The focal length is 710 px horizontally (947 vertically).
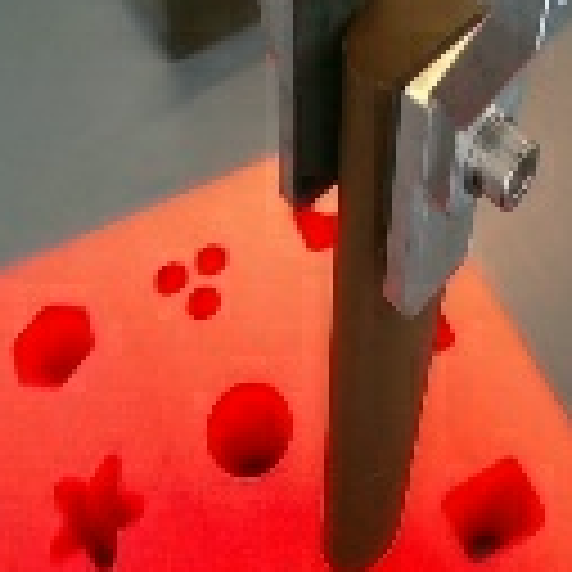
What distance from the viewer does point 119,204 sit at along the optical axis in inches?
17.12

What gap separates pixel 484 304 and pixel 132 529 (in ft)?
0.557

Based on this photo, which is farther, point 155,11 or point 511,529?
point 155,11

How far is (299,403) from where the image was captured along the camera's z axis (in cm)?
29.7

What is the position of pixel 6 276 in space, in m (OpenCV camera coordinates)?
(-0.131, -0.003, 0.339)

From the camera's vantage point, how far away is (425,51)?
0.123 metres

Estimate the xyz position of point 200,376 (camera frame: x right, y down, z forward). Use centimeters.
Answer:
(-3.7, 2.9, 30.6)

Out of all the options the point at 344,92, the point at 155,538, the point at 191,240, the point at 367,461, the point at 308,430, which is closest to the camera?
the point at 344,92

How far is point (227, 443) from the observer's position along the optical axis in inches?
12.23

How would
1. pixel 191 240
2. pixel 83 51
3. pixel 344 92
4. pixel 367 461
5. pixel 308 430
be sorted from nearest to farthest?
pixel 344 92 < pixel 367 461 < pixel 308 430 < pixel 191 240 < pixel 83 51

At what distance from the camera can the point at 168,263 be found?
340 mm

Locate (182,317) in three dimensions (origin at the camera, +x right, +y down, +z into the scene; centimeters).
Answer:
(-4.6, 1.1, 32.2)

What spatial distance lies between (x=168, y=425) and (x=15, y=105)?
10.54 inches

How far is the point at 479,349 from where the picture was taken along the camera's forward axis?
306 millimetres

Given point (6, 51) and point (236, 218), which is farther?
point (6, 51)

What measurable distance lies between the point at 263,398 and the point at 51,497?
91 mm

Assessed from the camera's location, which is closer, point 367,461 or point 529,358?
point 367,461

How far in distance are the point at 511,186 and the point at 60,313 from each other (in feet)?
0.861

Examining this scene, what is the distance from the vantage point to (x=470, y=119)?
106 millimetres

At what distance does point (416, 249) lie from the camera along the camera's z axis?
0.123 meters

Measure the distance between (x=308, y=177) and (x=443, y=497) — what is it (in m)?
0.161

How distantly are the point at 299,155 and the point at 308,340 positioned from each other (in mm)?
178

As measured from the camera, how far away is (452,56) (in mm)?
112
